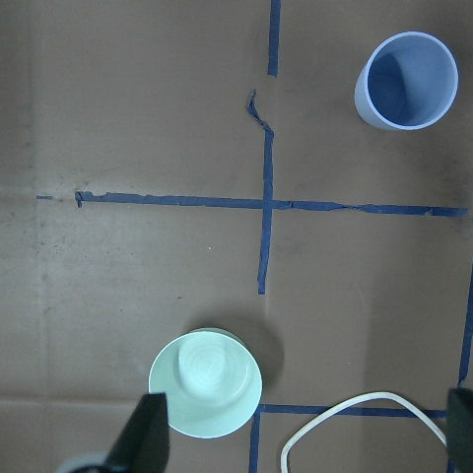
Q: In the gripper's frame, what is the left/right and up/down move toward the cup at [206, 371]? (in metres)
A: 0.087 left, 0.130 down
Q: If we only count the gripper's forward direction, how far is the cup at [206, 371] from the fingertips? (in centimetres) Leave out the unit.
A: 35.1
